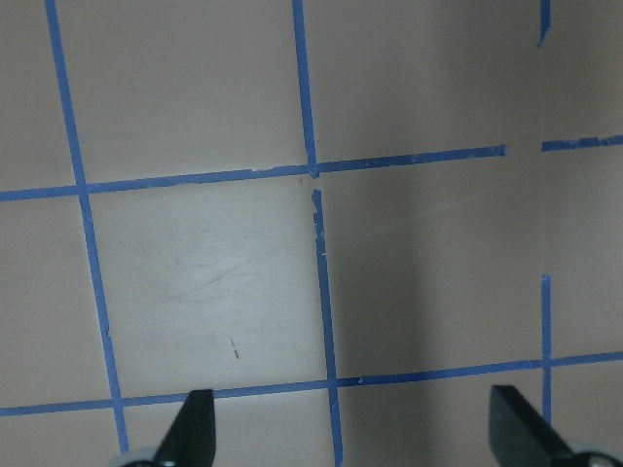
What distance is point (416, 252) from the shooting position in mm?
478

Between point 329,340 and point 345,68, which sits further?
point 329,340

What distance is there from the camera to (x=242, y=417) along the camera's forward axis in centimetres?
50.5

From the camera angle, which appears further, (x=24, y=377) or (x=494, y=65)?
(x=24, y=377)

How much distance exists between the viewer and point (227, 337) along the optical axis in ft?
1.606

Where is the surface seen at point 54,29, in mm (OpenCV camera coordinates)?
(-252, -200, 436)

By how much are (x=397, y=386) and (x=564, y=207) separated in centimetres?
26.2

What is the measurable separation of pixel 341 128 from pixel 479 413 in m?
0.352

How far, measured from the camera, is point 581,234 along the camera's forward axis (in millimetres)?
478

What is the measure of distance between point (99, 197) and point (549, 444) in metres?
0.458

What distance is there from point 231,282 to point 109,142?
0.188 m

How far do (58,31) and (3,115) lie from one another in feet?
0.329

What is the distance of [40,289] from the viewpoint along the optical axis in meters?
0.477

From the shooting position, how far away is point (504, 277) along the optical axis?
484 millimetres

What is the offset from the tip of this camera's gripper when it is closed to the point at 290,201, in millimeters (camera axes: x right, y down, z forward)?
(-37, -92, 307)

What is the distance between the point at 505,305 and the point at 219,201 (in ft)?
1.068

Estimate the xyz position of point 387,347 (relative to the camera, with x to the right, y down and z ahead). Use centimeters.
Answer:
(8.1, 12.3, 49.5)

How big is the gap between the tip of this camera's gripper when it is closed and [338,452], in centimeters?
40.2

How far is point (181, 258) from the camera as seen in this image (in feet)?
1.557

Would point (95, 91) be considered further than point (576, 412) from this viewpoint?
No

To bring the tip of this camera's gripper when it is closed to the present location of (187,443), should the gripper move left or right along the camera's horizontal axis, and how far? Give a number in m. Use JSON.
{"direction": "left", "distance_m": 0.045}

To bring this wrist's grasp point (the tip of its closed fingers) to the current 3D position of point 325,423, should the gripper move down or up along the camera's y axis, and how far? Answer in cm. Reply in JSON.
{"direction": "down", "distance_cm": 15.5}

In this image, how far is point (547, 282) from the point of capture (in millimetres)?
486

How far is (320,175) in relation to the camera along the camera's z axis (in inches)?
18.24

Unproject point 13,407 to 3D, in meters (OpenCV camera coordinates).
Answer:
(-0.334, 0.191, 0.498)
